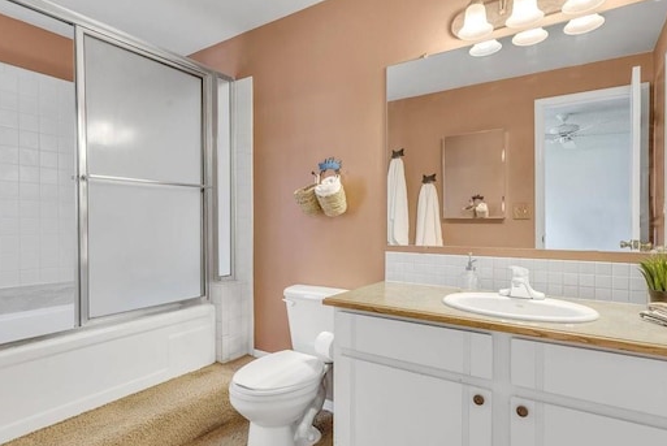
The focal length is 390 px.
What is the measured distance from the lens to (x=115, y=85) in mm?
2061

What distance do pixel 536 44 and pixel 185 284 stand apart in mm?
2283

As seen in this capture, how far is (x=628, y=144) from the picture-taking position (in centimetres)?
163

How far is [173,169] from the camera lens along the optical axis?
7.82ft

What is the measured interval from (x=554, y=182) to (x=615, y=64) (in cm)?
50

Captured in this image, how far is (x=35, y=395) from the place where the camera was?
1.67m

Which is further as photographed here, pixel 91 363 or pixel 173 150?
pixel 173 150

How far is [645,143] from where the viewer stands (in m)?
1.61

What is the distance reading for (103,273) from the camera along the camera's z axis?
1987 mm

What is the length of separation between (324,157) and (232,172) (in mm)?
764

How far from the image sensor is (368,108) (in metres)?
2.22

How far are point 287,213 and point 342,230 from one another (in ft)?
1.37

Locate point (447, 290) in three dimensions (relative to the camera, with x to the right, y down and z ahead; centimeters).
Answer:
(53, 32, 187)

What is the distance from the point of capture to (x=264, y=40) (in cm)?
263

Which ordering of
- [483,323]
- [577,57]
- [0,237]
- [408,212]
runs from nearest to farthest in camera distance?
[483,323] → [577,57] → [408,212] → [0,237]

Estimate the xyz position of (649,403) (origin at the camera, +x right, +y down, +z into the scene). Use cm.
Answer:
(85, 49, 111)

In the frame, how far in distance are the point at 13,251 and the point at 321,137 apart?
2318 millimetres

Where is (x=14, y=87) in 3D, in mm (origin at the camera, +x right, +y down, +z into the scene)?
(-2250, -954, 2614)

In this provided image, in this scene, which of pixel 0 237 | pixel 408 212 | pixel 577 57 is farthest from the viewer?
pixel 0 237

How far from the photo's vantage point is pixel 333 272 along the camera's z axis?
2.35 metres

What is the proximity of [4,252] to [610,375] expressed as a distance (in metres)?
3.39

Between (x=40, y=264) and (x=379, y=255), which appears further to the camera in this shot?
(x=40, y=264)

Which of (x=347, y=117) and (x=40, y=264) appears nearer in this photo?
(x=347, y=117)
